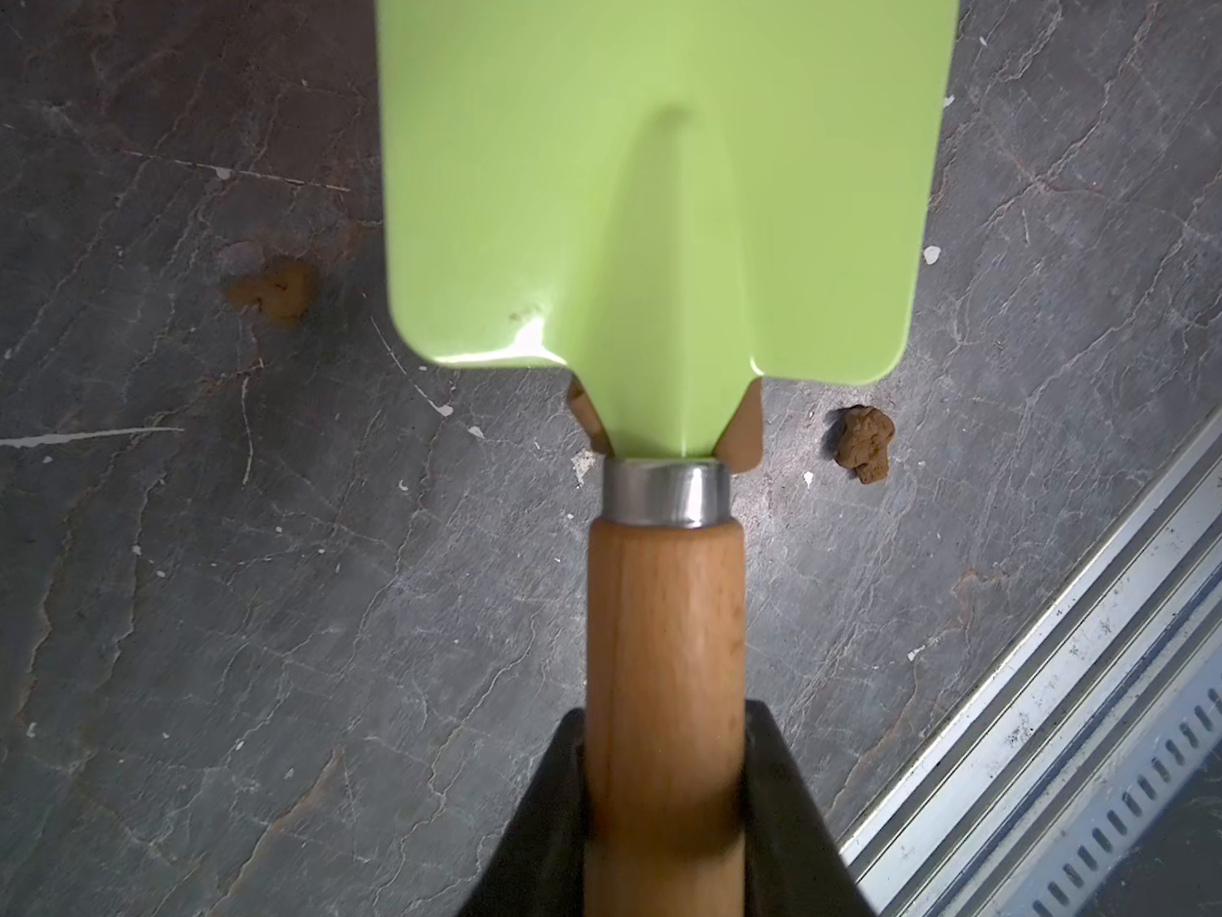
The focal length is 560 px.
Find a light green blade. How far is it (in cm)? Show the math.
Pixel: (663, 123)
Edges: (385, 204), (924, 204)
Span in the image = 924 − 385 = 539 px
Physical span ≈ 6.9 cm
Distance = focal length × physical span / span in the image = 560 × 6.9 / 539 = 7.2 cm
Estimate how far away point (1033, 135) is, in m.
0.23
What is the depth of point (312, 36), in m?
0.17
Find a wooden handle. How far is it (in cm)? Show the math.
Pixel: (663, 722)
Edges: (586, 734), (744, 735)
Span in the image = √((744 − 586)² + (735 − 734)²) = 158 px
Physical span ≈ 2.0 cm
Distance = focal length × physical span / span in the image = 560 × 2.0 / 158 = 7.1 cm
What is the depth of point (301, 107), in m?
0.17
